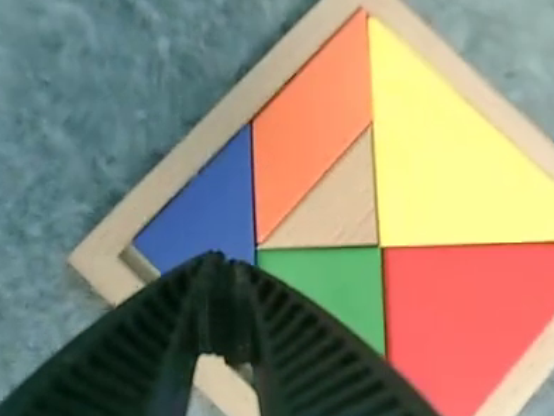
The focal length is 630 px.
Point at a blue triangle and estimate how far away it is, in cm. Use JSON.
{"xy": [209, 216], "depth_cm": 18.0}
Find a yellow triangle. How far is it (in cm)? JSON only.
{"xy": [456, 184], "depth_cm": 18.3}
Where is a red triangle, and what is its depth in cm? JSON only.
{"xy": [468, 308], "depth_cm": 17.8}
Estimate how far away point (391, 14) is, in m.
0.19
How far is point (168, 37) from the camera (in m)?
0.19
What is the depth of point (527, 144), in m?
0.19
